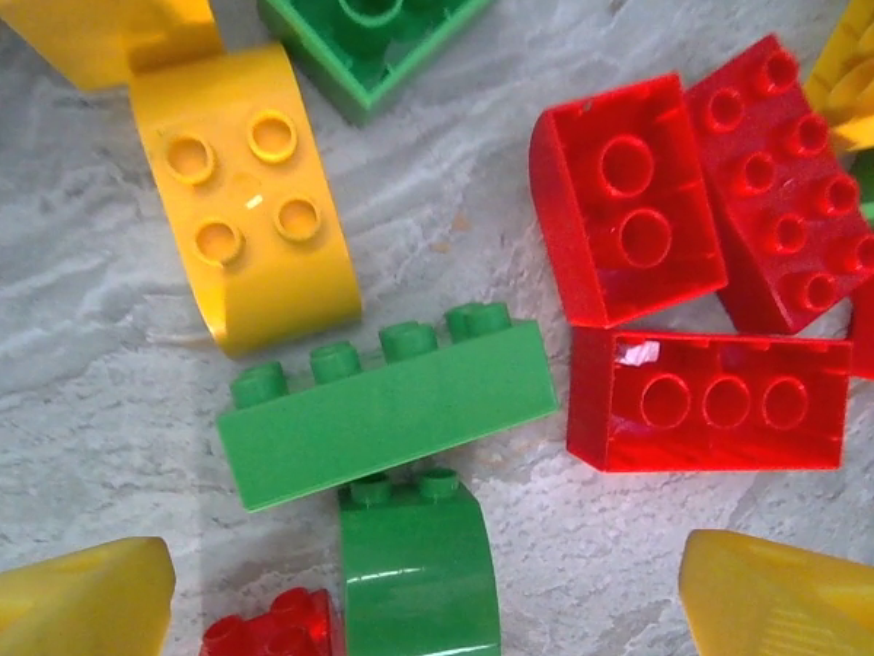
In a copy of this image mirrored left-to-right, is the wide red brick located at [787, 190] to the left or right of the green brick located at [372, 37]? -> left
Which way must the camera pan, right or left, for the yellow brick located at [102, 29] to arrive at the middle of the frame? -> left
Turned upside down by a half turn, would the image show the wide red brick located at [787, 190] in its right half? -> no
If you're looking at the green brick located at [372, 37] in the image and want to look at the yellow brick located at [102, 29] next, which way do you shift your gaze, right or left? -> left
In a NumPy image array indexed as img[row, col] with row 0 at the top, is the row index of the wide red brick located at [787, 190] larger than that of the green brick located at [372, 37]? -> yes
